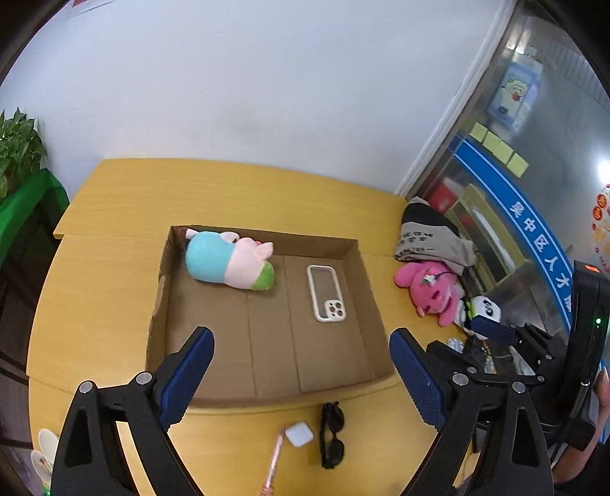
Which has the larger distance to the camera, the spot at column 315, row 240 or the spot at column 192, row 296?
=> spot at column 315, row 240
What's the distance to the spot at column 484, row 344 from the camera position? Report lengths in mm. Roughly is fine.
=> 585
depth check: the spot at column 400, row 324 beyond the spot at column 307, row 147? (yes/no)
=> no
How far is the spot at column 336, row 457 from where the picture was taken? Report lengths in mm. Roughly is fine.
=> 324
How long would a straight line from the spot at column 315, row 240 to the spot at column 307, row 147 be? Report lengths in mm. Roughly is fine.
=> 440
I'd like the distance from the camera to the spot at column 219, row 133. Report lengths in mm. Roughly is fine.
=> 676
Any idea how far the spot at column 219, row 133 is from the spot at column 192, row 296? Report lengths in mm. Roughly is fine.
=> 560
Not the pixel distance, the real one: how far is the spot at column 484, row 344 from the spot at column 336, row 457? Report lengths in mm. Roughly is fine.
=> 632
